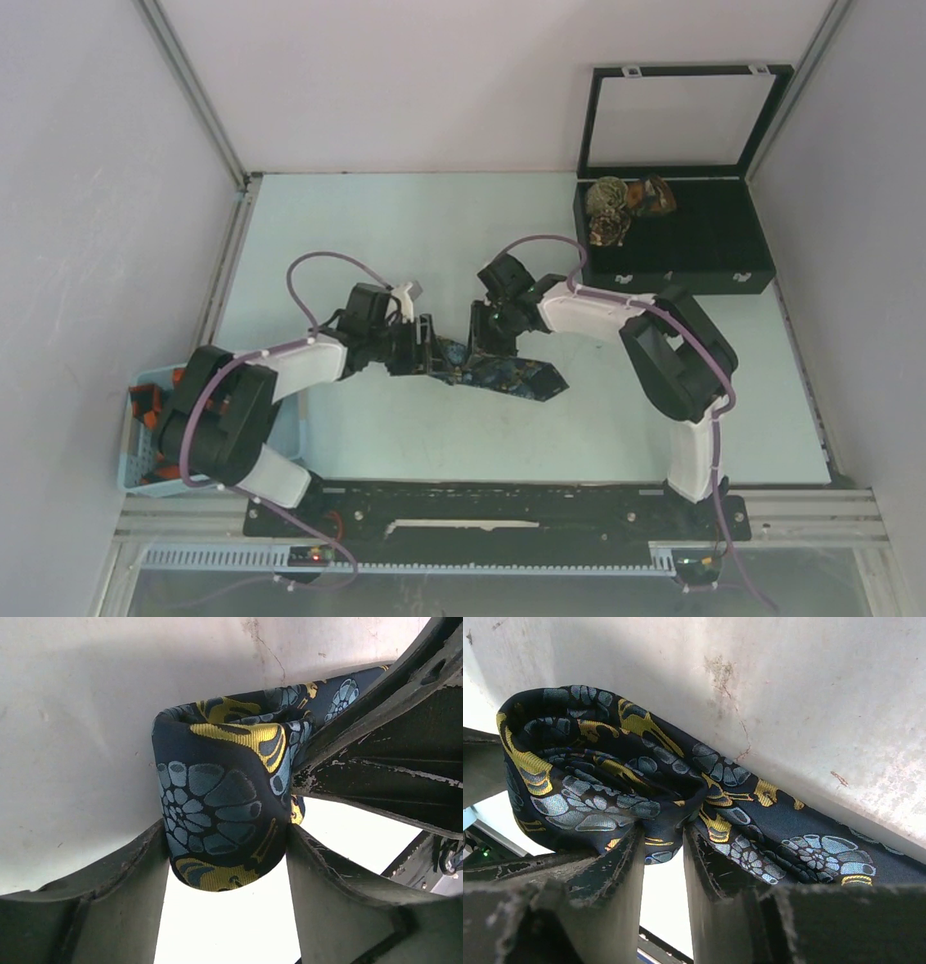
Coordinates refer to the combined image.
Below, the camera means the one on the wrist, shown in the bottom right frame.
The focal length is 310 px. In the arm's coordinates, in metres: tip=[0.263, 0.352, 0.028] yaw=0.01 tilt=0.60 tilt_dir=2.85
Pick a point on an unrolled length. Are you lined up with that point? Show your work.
Unrolled length: pixel (803, 841)
Going straight down, the gripper lands at: (663, 828)
Offset right in the image ≈ 0.059 m
Offset up in the image ≈ 0.011 m, ignoring height (the point only appears below the landing spot because of the viewpoint)
Image right, in the arm's axes = (cos(yaw), sin(yaw)) = (cos(0.01), sin(0.01)) = (1.000, 0.010)
Image up, in the arm's axes = (-sin(yaw), cos(yaw)) = (-0.010, 1.000)
Move = offset right × image right + offset up × image up = 0.059 × (1.000, 0.010) + 0.011 × (-0.010, 1.000) = (0.059, 0.012) m
New position = tip + move = (0.263, 0.352) + (0.059, 0.012) = (0.322, 0.364) m
Length of the move = √(0.059² + 0.012²) = 0.060 m
Lined up (within 0.02 m)? 0.060 ≥ 0.02, so no
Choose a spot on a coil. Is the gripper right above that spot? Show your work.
Coil: pixel (573, 783)
Going straight down, the gripper lands at: (663, 828)
Offset right in the image ≈ -0.025 m
Offset up in the image ≈ 0.034 m
Image right, in the arm's axes = (cos(yaw), sin(yaw)) = (cos(0.01), sin(0.01)) = (1.000, 0.010)
Image up, in the arm's axes = (-sin(yaw), cos(yaw)) = (-0.010, 1.000)
Move = offset right × image right + offset up × image up = -0.025 × (1.000, 0.010) + 0.034 × (-0.010, 1.000) = (-0.025, 0.034) m
New position = tip + move = (0.263, 0.352) + (-0.025, 0.034) = (0.238, 0.386) m
Length of the move = √((-0.025)² + 0.034²) = 0.042 m
Lined up (within 0.02 m)? 0.042 ≥ 0.02, so no
